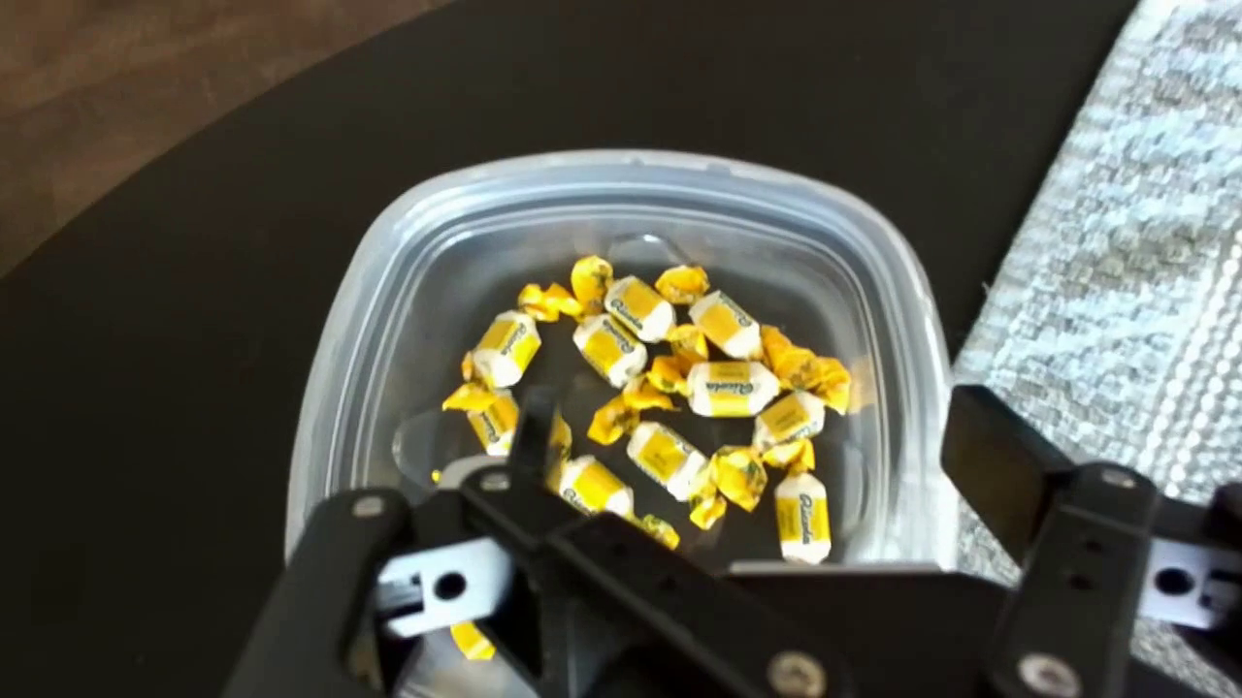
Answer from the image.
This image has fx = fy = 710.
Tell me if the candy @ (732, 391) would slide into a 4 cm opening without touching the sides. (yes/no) Yes.
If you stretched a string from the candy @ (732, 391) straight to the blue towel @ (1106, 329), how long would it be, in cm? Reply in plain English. Measured in 3D, the distance from the candy @ (732, 391) to the blue towel @ (1106, 329) is 11 cm.
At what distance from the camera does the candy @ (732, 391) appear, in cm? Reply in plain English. From where the picture was taken, the candy @ (732, 391) is about 22 cm away.
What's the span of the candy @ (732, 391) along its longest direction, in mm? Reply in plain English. From one end to the other, the candy @ (732, 391) is roughly 30 mm.
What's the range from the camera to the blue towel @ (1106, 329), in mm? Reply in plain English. The blue towel @ (1106, 329) appears at a camera distance of 211 mm.
